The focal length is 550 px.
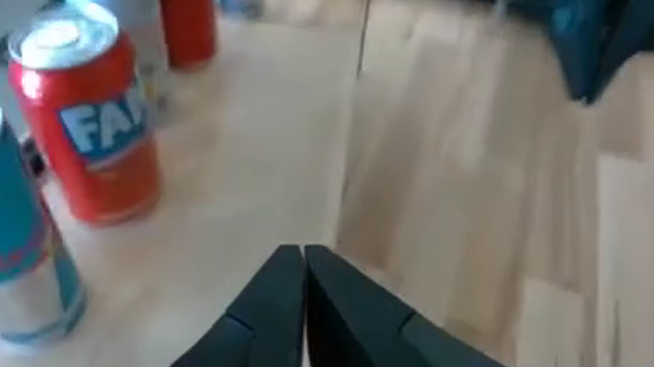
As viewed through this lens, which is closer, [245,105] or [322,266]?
[322,266]

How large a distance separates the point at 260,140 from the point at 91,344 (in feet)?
0.589

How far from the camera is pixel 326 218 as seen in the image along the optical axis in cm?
40.3

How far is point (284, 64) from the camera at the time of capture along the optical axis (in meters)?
0.453

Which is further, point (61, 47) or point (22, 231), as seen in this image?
point (61, 47)

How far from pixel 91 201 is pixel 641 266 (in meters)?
0.361

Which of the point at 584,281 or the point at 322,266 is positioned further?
the point at 584,281

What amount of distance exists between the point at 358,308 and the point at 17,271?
221 millimetres

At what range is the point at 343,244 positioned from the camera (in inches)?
15.31

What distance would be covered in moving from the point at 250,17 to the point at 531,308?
0.398 metres

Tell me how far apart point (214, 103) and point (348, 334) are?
36.1 centimetres

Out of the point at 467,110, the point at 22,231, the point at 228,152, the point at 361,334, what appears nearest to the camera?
the point at 361,334

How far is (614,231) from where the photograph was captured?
16.38 inches

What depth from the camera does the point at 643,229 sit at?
0.418m

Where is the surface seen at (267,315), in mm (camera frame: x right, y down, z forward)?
(-8, 18, 73)

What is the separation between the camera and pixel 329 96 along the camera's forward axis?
16.92 inches

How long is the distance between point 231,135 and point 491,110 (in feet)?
0.784

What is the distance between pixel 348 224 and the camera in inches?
15.79

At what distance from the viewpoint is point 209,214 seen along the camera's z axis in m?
0.341

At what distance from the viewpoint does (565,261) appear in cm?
39.4

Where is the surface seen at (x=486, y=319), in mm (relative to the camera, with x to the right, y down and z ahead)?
(98, 85, 359)

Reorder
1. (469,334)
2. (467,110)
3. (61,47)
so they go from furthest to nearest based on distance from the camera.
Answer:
(467,110)
(469,334)
(61,47)

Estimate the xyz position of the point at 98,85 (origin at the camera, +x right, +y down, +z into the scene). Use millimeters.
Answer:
(-113, -49, 258)
